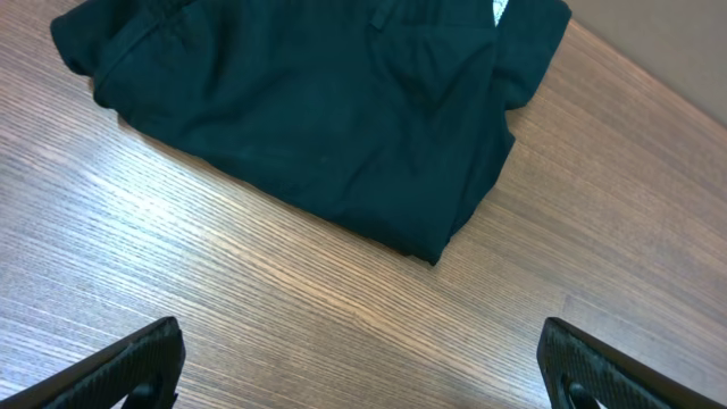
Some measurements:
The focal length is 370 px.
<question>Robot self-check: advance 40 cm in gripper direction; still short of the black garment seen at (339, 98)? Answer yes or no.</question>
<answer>no</answer>
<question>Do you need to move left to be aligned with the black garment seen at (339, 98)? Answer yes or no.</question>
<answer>yes</answer>
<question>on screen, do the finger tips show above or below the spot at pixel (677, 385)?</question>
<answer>above</answer>
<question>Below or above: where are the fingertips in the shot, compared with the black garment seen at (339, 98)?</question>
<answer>below</answer>
